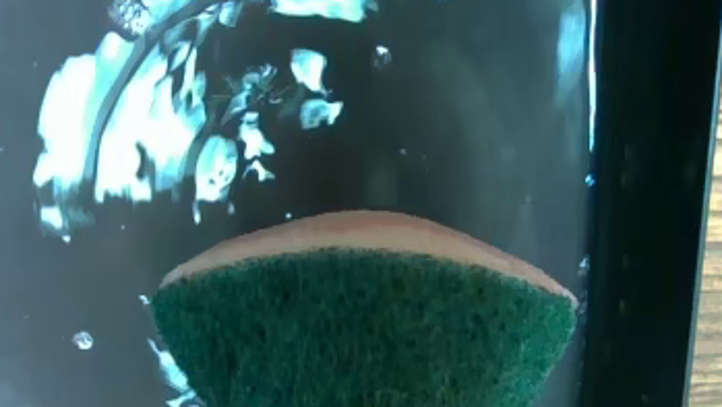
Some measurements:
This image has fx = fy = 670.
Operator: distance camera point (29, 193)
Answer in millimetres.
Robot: 160 mm.
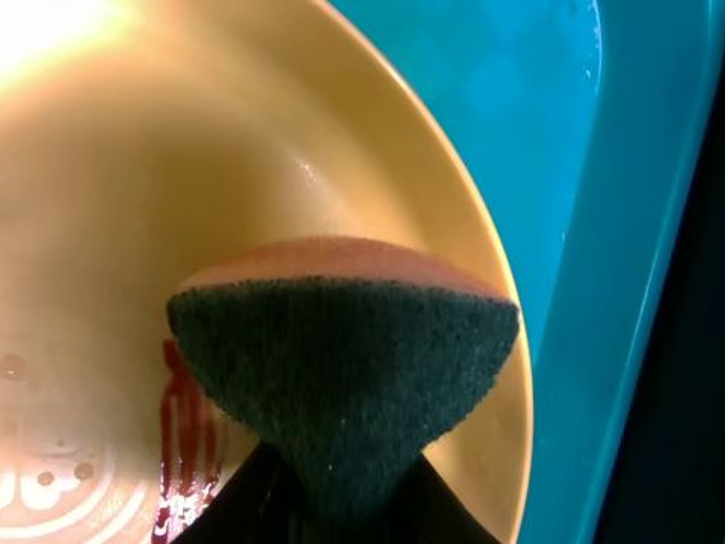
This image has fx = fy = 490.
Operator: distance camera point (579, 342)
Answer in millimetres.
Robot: 110 mm.
